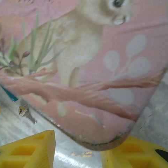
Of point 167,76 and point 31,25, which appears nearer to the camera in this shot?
point 31,25

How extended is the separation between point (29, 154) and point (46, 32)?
0.212 feet

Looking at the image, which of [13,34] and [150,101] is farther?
[150,101]

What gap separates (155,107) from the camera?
123 millimetres

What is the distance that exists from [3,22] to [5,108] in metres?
0.134

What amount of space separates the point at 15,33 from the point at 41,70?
0.027m

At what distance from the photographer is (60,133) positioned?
14.8cm

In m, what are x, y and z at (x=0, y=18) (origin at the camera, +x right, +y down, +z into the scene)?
(-0.050, -0.039, 0.078)

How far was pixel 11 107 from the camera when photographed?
0.173 meters

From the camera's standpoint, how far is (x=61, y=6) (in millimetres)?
66

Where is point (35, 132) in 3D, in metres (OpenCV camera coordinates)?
(-0.057, 0.057, 0.157)

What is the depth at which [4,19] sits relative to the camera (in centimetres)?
7.6

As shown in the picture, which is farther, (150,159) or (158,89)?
(158,89)

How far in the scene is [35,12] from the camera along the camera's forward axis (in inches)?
2.76

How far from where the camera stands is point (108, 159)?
71mm

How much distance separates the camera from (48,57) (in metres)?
0.065

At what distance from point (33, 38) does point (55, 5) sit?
20mm

